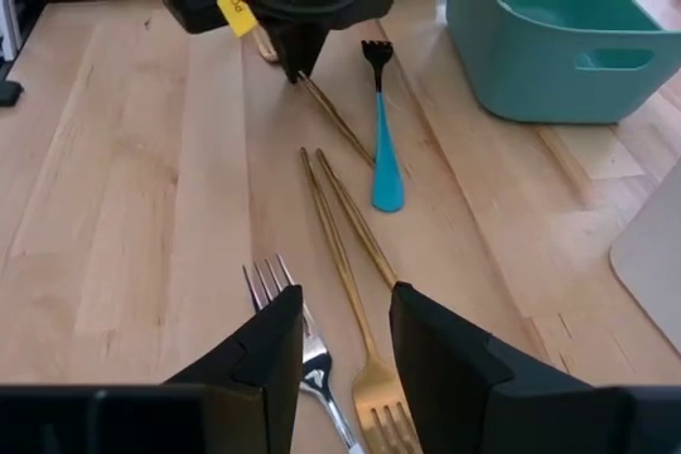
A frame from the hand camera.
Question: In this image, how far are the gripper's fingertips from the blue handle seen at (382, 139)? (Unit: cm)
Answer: Estimated at 20.7 centimeters.

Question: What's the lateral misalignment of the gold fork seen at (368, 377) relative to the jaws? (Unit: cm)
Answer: About 1.6 centimeters right, I think.

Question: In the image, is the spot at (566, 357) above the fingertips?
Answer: No.

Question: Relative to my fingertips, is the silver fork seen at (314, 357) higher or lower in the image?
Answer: The silver fork seen at (314, 357) is lower in the image.

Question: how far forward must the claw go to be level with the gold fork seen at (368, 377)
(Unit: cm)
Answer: I'd say 6.0 centimeters.

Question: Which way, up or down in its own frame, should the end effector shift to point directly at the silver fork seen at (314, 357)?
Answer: Move the gripper down.

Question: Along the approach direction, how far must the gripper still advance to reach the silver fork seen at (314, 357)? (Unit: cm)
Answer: Around 6.7 centimeters to go.

